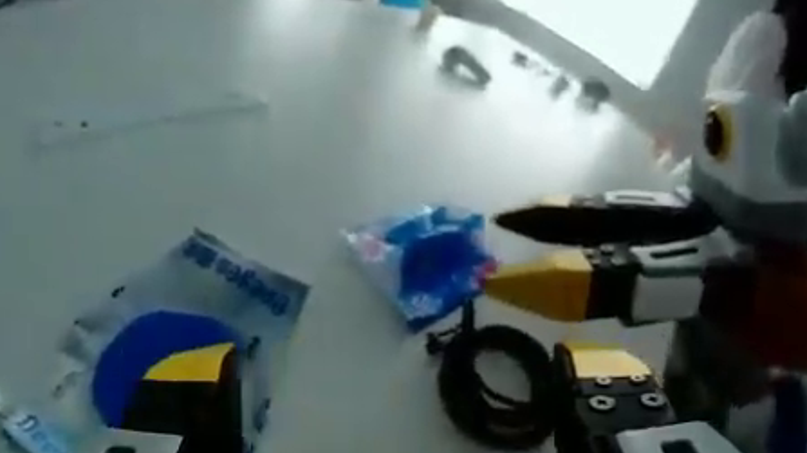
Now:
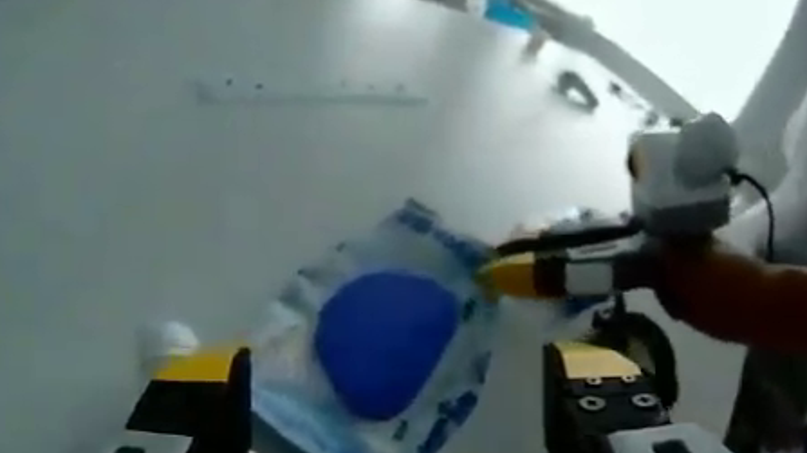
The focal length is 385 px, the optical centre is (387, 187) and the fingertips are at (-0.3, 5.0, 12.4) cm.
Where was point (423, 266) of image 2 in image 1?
[201, 303]
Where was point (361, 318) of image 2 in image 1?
[139, 361]
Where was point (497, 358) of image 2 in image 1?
[283, 399]
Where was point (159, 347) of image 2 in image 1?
out of view
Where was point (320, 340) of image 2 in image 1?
[96, 386]
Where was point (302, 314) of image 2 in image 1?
[83, 362]
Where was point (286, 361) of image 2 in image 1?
[67, 407]
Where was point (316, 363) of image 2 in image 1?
[94, 409]
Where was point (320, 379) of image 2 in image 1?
[97, 424]
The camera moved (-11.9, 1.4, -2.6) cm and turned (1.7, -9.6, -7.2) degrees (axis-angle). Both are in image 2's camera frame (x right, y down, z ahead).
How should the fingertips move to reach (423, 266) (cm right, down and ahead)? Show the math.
In image 1: (201, 303)
Lens distortion: too large to triangulate
Estimated depth ≈ 27.2 cm
Right of the camera = (x - centre x) * depth / focal length = (423 - 387) * 27.2 / 385 = 2.5 cm
Down from the camera = (y - centre y) * depth / focal length = (266 - 187) * 27.2 / 385 = 5.6 cm
From the fingertips = (right, down, depth) - fingertips = (2.5, 5.6, 27.2) - (-0.3, 5.0, 12.4) = (2.8, 0.6, 14.8) cm
Would the fingertips close on that exact spot? no
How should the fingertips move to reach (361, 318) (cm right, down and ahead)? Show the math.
In image 1: (139, 361)
Lens distortion: too large to triangulate
Estimated depth ≈ 22.3 cm
Right of the camera ≈ -1.5 cm
Down from the camera ≈ 7.9 cm
From the fingertips = (right, down, depth) - fingertips = (-1.5, 7.9, 22.3) - (-0.3, 5.0, 12.4) = (-1.2, 2.9, 9.9) cm
Would the fingertips close on that exact spot? no
